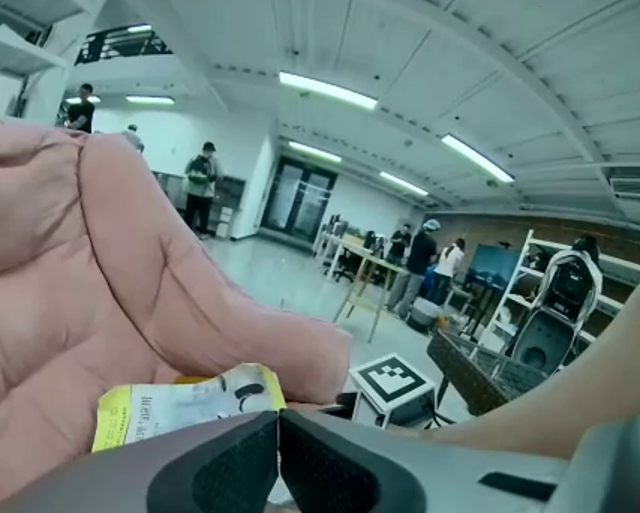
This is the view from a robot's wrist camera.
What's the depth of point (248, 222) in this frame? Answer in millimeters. Approximately 5320 millimeters.
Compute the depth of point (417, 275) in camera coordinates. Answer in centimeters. 343.2 centimeters from the camera.
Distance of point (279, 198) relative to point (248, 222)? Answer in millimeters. Estimated: 1043 millimeters.
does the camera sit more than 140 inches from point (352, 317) no
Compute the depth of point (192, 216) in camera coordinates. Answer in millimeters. Somewhere near 3846 millimeters.
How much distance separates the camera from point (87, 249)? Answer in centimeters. It's roughly 27.0 centimeters from the lens.
